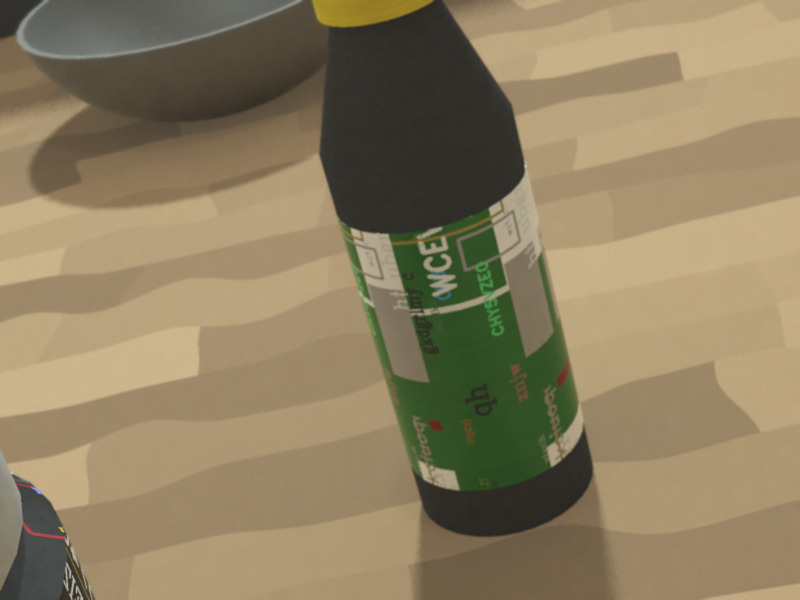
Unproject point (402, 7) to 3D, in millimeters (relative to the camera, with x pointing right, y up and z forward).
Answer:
(1, 63, 332)

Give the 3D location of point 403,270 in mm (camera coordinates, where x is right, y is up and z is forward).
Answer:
(1, 7, 355)

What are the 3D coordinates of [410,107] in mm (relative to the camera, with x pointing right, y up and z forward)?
(2, 42, 339)

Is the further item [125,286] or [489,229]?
[125,286]

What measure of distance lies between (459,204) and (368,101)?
31mm

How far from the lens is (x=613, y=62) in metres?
0.644

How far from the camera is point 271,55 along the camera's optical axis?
0.651m

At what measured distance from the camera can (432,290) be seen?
356 mm

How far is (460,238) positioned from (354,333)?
15.4 centimetres

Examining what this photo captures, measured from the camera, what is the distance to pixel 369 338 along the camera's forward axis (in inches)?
19.43

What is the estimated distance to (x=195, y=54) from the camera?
0.638 m

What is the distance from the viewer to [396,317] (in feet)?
1.194

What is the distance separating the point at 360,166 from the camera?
345mm

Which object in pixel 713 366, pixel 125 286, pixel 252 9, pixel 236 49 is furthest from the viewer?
pixel 252 9

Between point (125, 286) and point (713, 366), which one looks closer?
point (713, 366)

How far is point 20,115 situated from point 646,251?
0.394m

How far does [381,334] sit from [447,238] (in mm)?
36

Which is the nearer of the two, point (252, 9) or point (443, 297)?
point (443, 297)

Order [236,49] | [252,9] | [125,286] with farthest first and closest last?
[252,9] → [236,49] → [125,286]

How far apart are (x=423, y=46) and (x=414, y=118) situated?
1.6cm

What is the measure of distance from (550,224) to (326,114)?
7.58 inches

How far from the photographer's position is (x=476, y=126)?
344 millimetres

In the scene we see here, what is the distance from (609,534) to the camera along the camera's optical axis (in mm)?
381
